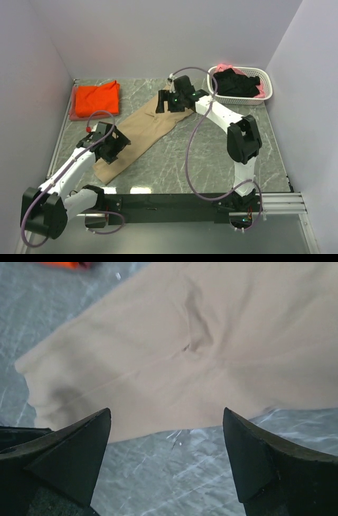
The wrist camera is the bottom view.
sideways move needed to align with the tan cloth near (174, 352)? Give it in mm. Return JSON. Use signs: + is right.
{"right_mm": 6}

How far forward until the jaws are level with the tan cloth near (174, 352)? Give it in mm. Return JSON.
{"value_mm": 130}

